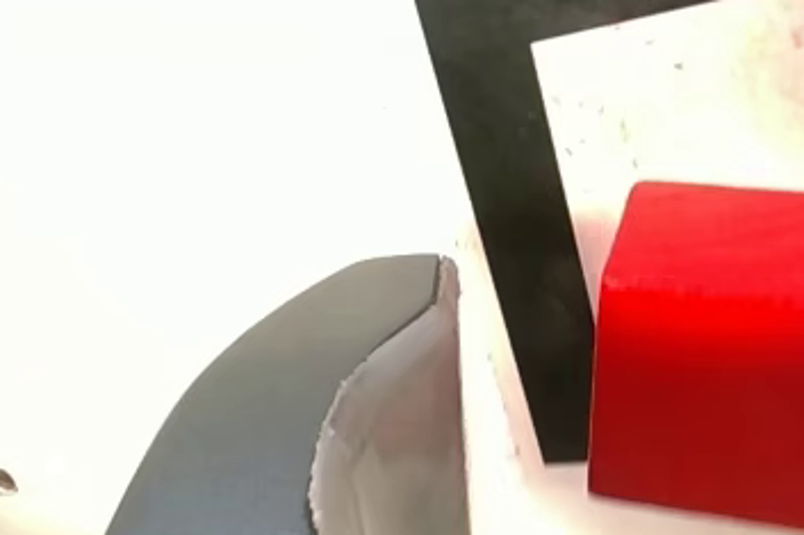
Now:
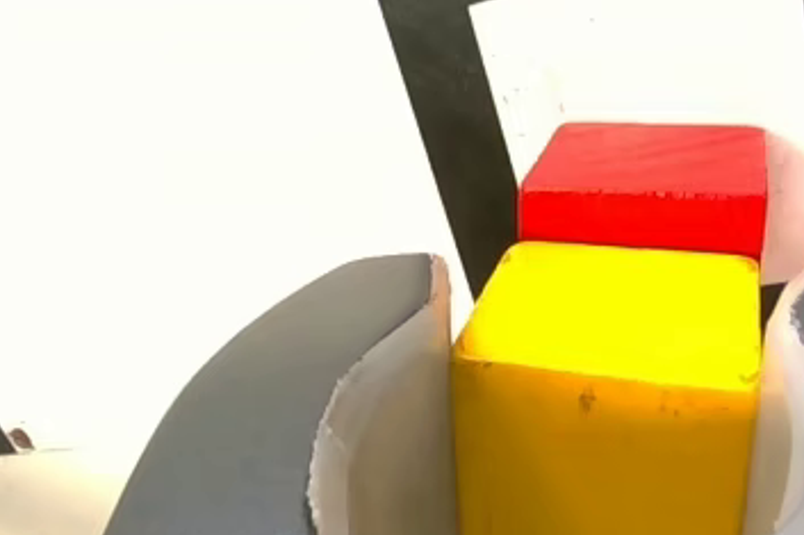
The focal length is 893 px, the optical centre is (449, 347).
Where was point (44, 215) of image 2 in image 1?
[29, 249]
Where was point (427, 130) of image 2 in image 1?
[472, 178]
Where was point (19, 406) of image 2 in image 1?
[0, 447]
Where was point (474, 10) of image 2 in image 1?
[538, 48]
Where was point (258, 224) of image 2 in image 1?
[273, 272]
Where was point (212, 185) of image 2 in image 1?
[222, 227]
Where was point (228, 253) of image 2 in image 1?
[238, 302]
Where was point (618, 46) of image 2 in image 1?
[708, 98]
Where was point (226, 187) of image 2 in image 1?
[237, 231]
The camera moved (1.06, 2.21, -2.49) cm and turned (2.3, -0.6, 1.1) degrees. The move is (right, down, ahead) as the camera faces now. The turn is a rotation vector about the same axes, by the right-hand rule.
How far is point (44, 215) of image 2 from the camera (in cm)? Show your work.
Same point in image 1: (29, 249)
Lens distortion: small
With the camera's turn undone = (29, 249) rotated by (-2.3, 0.6, -1.1) degrees = (40, 293)
Disparity in y = 293 - 215 = 78 px
Pixels from centre = 293 - 347 = -54 px
Depth = (focal length * move down - pixels from centre * move ahead) / disparity = (893 * 2.21 - (-54) * (-2.49)) / 78 = (1973.53 - 134.46) / 78 = 1839.07 / 78 = 23.6 cm
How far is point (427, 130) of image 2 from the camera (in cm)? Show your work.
Same point in image 1: (472, 178)
Lens distortion: small
With the camera's turn undone = (472, 178) rotated by (-2.3, 0.6, -1.1) degrees = (478, 214)
Disparity in y = 214 - 130 = 84 px
Pixels from centre = 214 - 347 = -133 px
Depth = (focal length * move down - pixels from centre * move ahead) / disparity = (893 * 2.21 - (-133) * (-2.49)) / 84 = (1973.53 - 331.17) / 84 = 1642.36 / 84 = 19.6 cm
